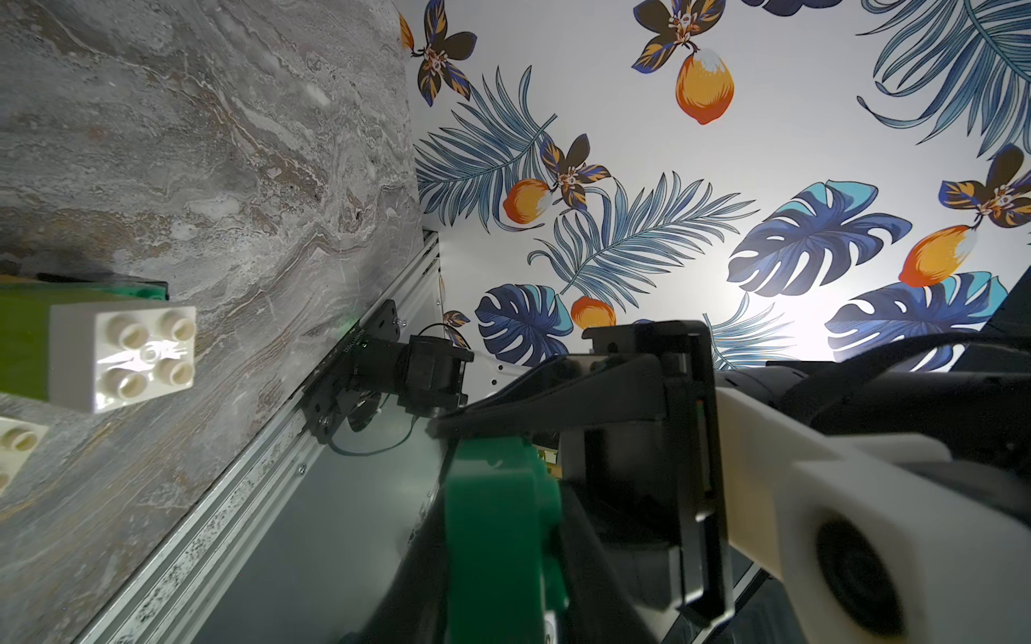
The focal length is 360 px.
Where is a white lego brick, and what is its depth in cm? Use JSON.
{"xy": [120, 345], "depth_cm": 12.2}
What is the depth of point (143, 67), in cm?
21.1
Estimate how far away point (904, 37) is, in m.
0.45
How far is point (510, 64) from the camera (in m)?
0.55
